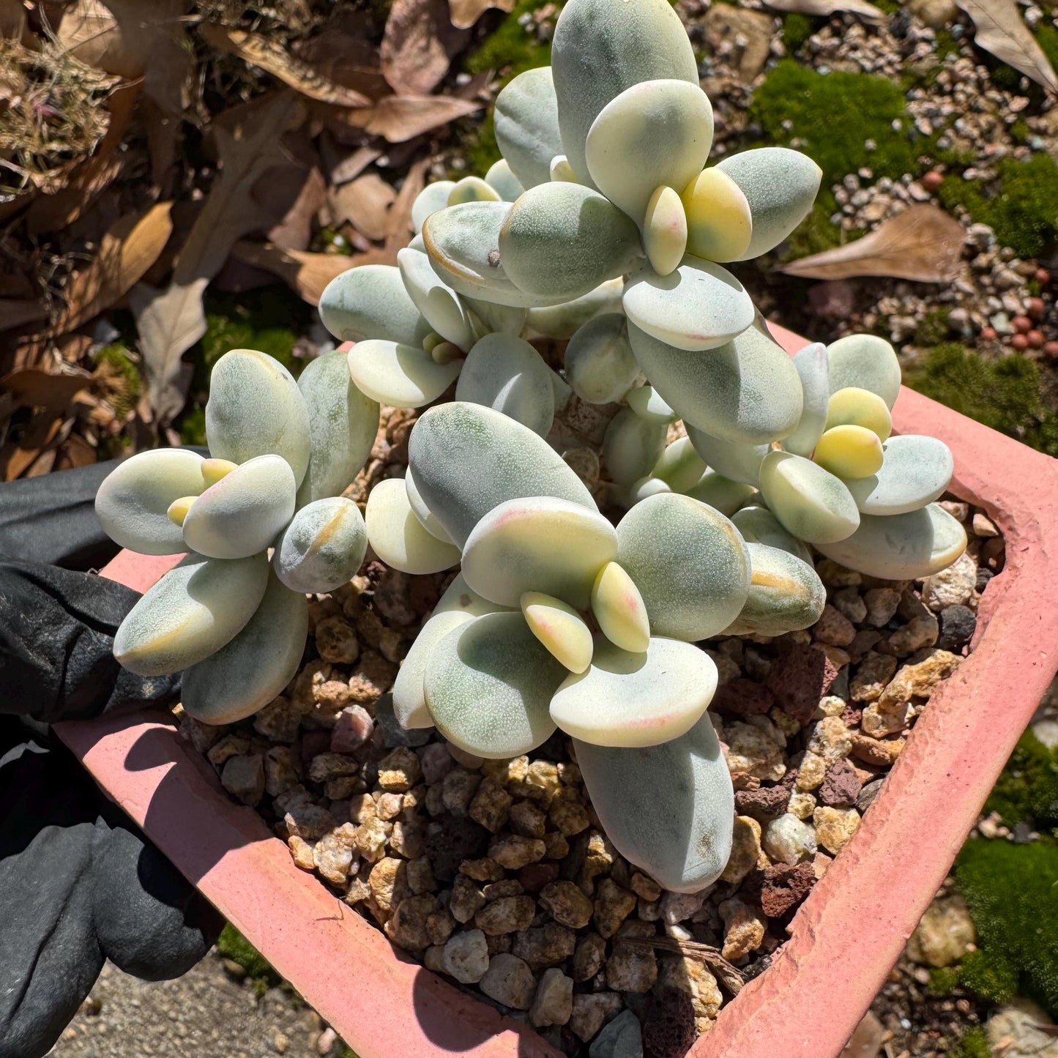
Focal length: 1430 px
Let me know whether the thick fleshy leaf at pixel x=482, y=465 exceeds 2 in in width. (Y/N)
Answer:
N
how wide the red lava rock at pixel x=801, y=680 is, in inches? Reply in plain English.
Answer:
Roughly 0.5 in.
